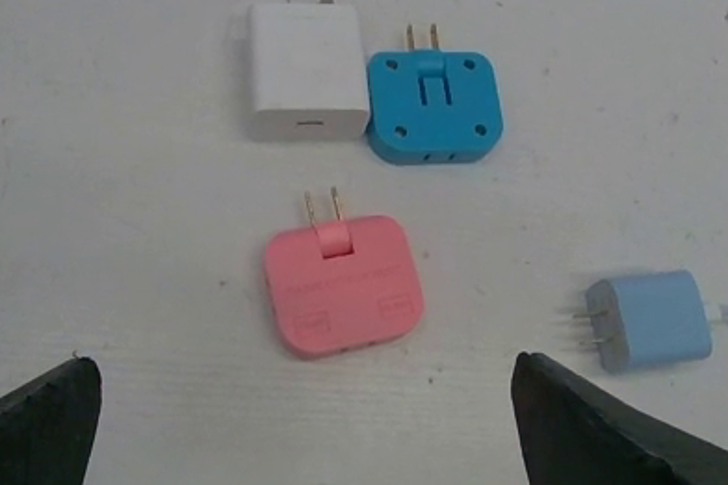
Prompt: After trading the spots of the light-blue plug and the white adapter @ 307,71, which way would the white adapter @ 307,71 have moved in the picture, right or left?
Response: Right.

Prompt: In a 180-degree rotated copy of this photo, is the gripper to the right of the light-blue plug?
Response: Yes.

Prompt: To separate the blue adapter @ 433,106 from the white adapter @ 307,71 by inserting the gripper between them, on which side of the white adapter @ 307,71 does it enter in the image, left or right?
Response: Right.

